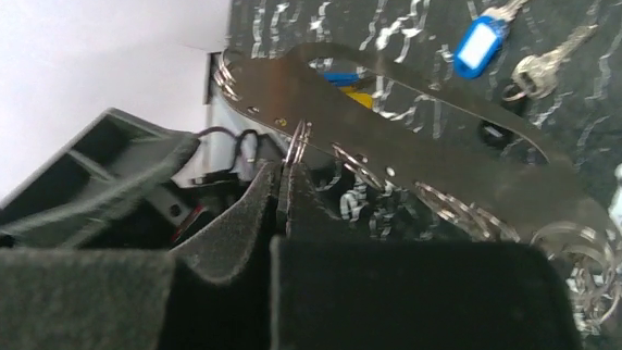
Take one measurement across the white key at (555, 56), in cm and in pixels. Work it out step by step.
Actual span ~ 5.0 cm
Opposite edges: (522, 89), (586, 26)
Span in the image = sqrt((586 - 522)**2 + (89 - 26)**2) = 90 px
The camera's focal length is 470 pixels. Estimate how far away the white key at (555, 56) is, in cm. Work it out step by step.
Distance from the camera = focal length * actual span / span in the image = 470 * 5.0 / 90 = 26.1 cm
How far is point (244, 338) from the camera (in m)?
0.063
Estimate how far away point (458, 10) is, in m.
0.327
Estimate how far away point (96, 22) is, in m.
0.660
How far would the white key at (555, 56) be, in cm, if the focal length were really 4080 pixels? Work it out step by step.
Distance from the camera = focal length * actual span / span in the image = 4080 * 5.0 / 90 = 226.7 cm
